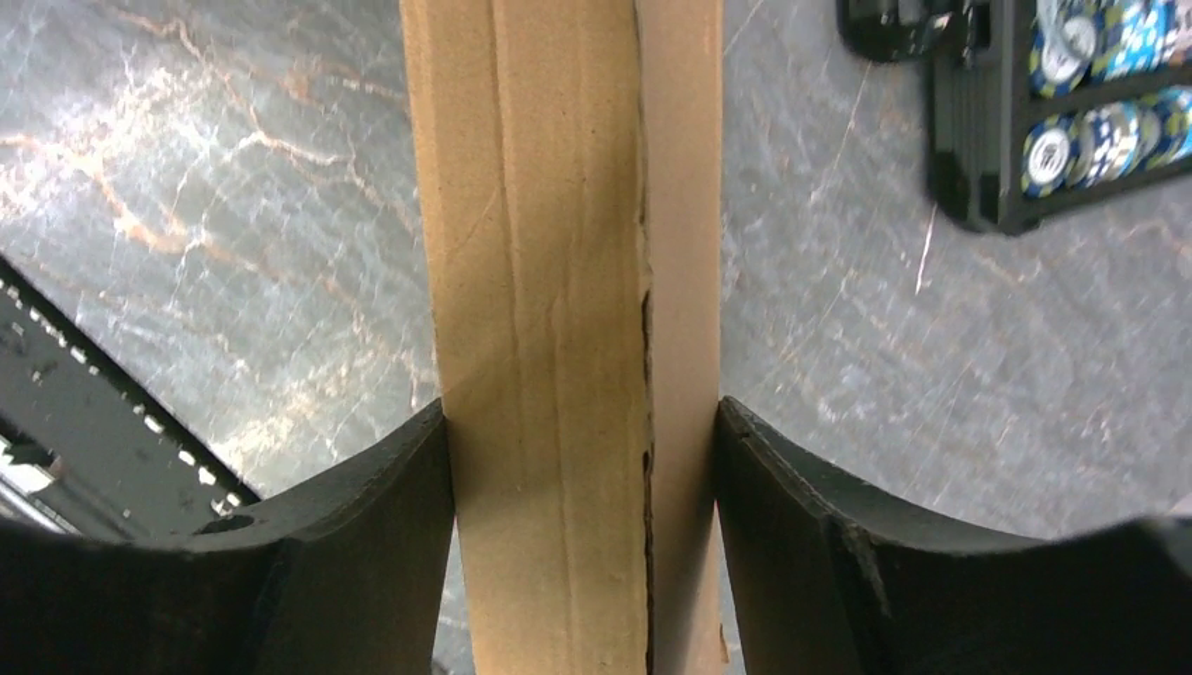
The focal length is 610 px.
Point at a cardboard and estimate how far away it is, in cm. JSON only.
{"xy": [564, 87], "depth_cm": 10.7}
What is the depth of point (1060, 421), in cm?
45.4
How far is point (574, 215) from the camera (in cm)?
11.1
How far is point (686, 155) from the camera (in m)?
0.118
